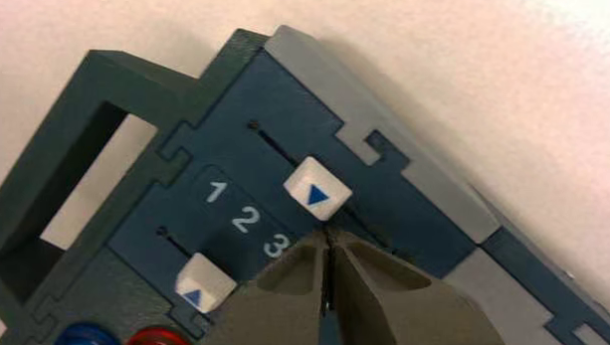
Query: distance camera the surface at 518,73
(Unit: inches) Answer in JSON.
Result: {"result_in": 8}
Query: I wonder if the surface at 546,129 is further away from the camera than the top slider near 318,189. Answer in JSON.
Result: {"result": true}
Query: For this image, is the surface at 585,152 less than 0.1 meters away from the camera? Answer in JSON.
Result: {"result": false}
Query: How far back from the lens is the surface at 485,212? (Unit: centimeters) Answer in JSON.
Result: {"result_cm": 14}
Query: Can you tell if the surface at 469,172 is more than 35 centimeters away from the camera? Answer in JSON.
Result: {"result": false}
